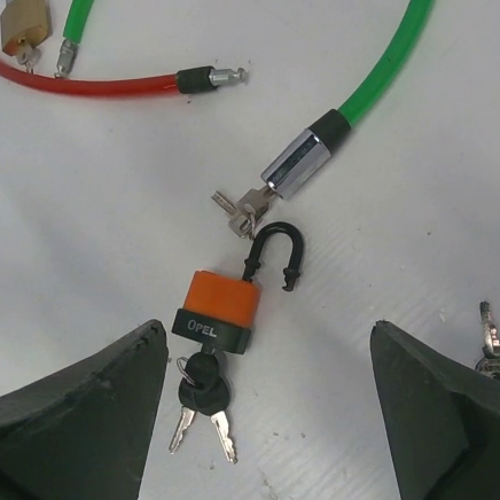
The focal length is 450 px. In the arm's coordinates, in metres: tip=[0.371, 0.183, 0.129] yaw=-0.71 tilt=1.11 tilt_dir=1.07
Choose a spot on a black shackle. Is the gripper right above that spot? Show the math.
Black shackle: at (273, 228)
Going straight down, the gripper lands at: (347, 344)
Error right in the image ≈ -0.042 m
Error up in the image ≈ 0.069 m
Image right, in the arm's axes = (cos(yaw), sin(yaw)) = (cos(-0.71), sin(-0.71)) = (0.758, -0.652)
Image up, in the arm's axes = (-sin(yaw), cos(yaw)) = (0.652, 0.758)
Move = error right * image right + error up * image up = -0.042 * (0.758, -0.652) + 0.069 * (0.652, 0.758) = (0.013, 0.080) m
New position = tip + move = (0.371, 0.183) + (0.013, 0.080) = (0.384, 0.263) m
Distance to move = sqrt(0.013^2 + 0.080^2) = 0.081 m
Lined up (within 0.02 m)? 0.081 >= 0.02, so no
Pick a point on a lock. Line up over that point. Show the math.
Lock: at (25, 17)
Going straight down, the gripper lands at: (347, 344)
Error right in the image ≈ -0.272 m
Error up in the image ≈ 0.284 m
Image right, in the arm's axes = (cos(yaw), sin(yaw)) = (cos(-0.71), sin(-0.71)) = (0.758, -0.652)
Image up, in the arm's axes = (-sin(yaw), cos(yaw)) = (0.652, 0.758)
Move = error right * image right + error up * image up = -0.272 * (0.758, -0.652) + 0.284 * (0.652, 0.758) = (-0.021, 0.393) m
New position = tip + move = (0.371, 0.183) + (-0.021, 0.393) = (0.350, 0.576) m
Distance to move = sqrt((-0.021)^2 + 0.393^2) = 0.394 m
Lined up before the move (within 0.02 m)? 0.394 >= 0.02, so no
